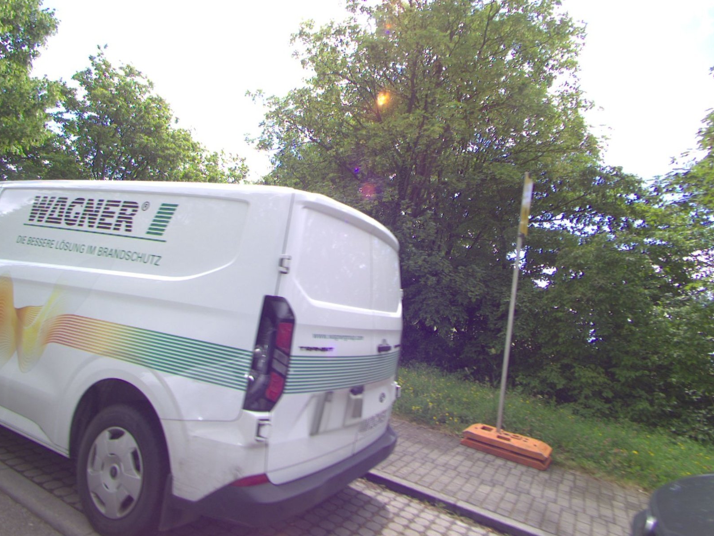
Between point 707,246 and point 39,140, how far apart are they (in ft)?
45.4

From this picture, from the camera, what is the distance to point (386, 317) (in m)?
2.92

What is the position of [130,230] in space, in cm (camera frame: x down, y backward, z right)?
(-22, -255, -135)

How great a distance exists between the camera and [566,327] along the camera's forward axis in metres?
8.61

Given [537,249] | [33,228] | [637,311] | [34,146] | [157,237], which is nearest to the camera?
[157,237]

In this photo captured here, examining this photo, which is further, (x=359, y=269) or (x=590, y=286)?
(x=590, y=286)

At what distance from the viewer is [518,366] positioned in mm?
9685

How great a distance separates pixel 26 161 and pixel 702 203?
25.9 meters

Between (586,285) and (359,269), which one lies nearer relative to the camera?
(359,269)

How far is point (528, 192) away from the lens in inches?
195

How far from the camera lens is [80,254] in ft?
8.75

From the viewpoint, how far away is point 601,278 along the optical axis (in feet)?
27.4

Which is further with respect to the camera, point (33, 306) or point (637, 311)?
point (637, 311)

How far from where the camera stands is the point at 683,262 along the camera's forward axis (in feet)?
38.7

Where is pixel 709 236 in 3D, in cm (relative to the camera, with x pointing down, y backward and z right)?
(-71, -1102, 837)

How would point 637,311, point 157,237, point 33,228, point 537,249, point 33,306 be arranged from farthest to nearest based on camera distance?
point 537,249, point 637,311, point 33,228, point 33,306, point 157,237

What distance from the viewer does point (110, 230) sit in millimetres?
2587

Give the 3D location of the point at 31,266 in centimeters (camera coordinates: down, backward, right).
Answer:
(-1, -278, -214)

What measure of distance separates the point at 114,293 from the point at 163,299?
1.25 ft

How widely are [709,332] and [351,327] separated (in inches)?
322

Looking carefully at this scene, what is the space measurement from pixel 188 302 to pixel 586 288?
321 inches

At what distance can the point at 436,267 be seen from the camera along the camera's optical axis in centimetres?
1171

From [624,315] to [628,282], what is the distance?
0.61 meters
